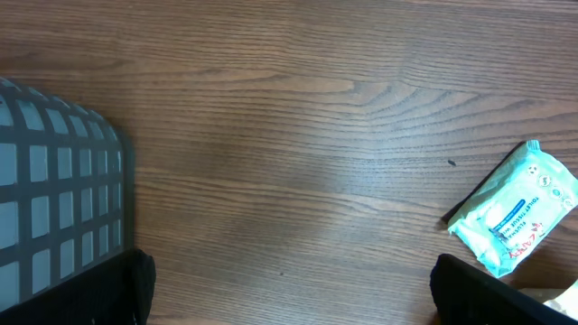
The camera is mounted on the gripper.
Estimate how much forward motion is left before the fingertips draw even with the crinkly green-and-blue plastic packet at (520, 203).
about 0.165 m
how far is the grey grid basket at (63, 148) in front of gripper along the direction its pointing
about 0.126 m
Lateral shift needed to align the end effector with the crinkly green-and-blue plastic packet at (520, 203)?
0.223 m right
Sideways move to line up with the grey grid basket at (63, 148), please.
0.167 m left
